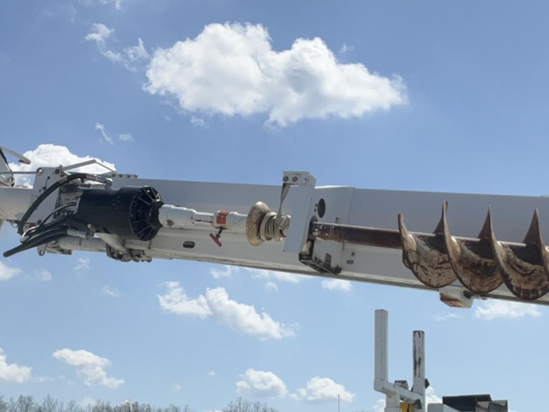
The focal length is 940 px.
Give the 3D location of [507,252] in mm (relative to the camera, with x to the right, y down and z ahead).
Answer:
(1197, 244, 4984)

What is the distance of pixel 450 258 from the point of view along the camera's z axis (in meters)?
5.07

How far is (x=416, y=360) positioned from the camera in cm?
488

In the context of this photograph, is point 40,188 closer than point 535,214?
No

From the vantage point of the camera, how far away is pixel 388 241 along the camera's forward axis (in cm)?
553

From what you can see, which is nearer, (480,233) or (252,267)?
(480,233)

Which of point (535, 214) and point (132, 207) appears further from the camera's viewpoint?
point (132, 207)

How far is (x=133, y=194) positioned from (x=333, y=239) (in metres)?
1.81

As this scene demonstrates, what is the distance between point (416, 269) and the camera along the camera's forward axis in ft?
17.3

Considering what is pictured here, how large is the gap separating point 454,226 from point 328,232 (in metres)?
0.75

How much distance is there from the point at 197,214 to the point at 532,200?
238 cm

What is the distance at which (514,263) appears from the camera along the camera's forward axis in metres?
4.96

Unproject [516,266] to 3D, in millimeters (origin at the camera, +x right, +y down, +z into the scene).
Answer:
(1234, 315, 4950)

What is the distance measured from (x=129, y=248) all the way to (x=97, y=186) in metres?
0.57

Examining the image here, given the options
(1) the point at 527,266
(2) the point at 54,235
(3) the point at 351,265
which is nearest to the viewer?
(1) the point at 527,266

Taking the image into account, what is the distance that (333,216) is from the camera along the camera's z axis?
5.99 m

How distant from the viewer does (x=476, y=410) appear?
5714 mm

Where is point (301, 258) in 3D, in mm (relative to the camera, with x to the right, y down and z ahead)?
(163, 329, 5906)

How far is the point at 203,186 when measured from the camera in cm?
691

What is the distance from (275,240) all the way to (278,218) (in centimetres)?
15

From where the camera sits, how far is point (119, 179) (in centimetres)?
732

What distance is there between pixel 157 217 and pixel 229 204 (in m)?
0.57

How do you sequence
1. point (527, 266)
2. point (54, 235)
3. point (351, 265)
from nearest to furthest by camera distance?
point (527, 266) → point (351, 265) → point (54, 235)
